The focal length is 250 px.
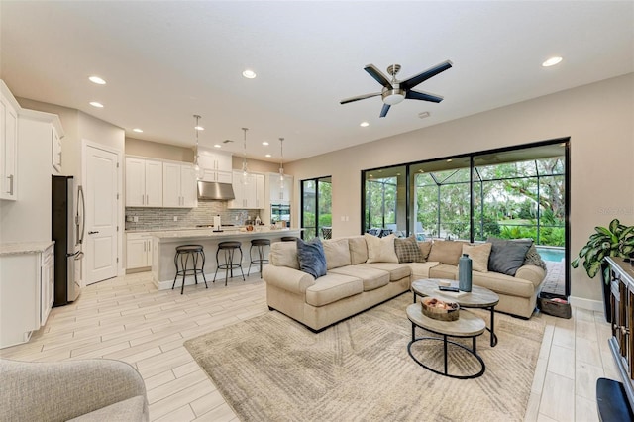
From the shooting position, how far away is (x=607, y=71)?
305 cm

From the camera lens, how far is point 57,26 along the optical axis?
7.51 feet

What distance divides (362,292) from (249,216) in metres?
5.36

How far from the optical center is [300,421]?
1.57m

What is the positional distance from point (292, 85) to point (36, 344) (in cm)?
394

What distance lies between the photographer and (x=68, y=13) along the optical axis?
2146 mm

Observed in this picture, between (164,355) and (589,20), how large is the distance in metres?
4.85

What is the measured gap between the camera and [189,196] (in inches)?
246

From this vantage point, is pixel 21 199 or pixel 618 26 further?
pixel 21 199

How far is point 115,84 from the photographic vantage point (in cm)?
332

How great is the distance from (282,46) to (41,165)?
11.3 feet

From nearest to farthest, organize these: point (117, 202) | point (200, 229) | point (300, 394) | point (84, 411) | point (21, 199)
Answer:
point (84, 411) → point (300, 394) → point (21, 199) → point (117, 202) → point (200, 229)

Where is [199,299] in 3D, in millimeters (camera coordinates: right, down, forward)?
(-1753, 1324, 3760)

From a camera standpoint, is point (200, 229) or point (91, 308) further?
point (200, 229)

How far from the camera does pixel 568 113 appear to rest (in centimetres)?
351

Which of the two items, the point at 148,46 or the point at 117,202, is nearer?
the point at 148,46

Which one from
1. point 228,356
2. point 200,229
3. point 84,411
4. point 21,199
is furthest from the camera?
point 200,229

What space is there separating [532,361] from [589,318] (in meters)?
1.69

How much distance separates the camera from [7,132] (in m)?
2.78

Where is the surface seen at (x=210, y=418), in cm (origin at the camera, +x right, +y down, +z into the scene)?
(-68, 133, 161)

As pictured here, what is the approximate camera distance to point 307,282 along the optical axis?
2826mm

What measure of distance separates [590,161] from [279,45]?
4.24 metres

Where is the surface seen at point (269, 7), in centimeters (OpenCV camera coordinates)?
(-39, -167, 207)
